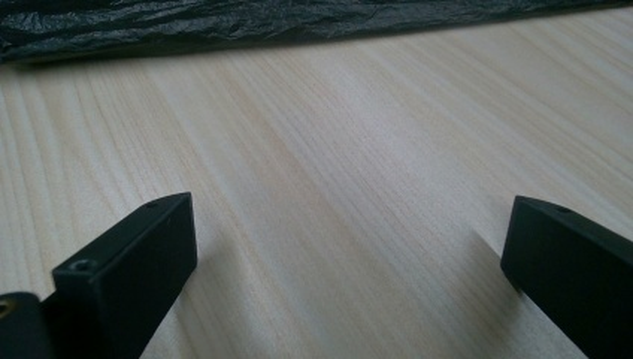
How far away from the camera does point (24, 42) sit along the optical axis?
0.162 metres

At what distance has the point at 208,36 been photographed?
0.577 feet

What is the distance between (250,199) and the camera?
0.437ft

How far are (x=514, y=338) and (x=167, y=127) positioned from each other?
16.1 centimetres

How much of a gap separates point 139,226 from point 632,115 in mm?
219

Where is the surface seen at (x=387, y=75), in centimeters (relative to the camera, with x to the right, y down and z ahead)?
(3.8, -5.5, 17.1)

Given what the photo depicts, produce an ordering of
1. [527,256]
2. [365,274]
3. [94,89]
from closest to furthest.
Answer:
1. [527,256]
2. [365,274]
3. [94,89]

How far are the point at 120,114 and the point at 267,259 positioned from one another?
102 mm

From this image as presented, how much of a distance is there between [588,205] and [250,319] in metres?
0.144

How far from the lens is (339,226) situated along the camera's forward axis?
0.420 feet

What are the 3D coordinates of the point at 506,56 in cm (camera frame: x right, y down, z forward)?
(10.7, -6.9, 18.1)

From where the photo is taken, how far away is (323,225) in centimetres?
12.8

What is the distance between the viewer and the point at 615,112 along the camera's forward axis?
0.528 feet

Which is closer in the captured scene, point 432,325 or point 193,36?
point 432,325

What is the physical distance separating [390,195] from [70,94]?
0.161m

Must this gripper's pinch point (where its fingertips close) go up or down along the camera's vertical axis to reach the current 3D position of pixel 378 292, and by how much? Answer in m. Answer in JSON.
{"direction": "down", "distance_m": 0.034}

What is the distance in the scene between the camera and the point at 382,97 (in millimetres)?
163

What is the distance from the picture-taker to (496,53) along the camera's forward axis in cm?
18.2

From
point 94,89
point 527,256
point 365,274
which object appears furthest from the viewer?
point 94,89

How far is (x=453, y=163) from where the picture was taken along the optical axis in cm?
14.4

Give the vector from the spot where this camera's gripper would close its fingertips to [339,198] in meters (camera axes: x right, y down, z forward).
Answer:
(0.001, 0.001, 0.022)

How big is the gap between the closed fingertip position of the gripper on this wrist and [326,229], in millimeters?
20

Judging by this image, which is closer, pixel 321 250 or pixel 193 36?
pixel 321 250

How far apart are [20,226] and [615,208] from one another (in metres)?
0.240

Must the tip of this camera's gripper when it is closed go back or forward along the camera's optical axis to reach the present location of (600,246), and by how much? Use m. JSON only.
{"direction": "back", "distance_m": 0.049}

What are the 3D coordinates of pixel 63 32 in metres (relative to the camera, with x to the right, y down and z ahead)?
(-0.132, -0.077, 0.168)
